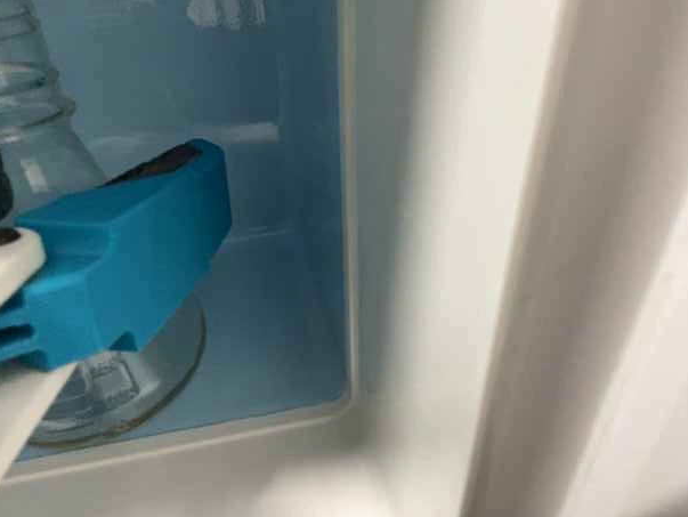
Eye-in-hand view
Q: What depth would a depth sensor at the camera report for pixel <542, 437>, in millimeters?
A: Approximately 84 mm.
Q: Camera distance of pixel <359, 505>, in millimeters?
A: Approximately 160 mm.
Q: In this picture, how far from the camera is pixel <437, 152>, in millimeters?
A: Approximately 80 mm.
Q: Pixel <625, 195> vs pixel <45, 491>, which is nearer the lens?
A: Pixel <625, 195>.
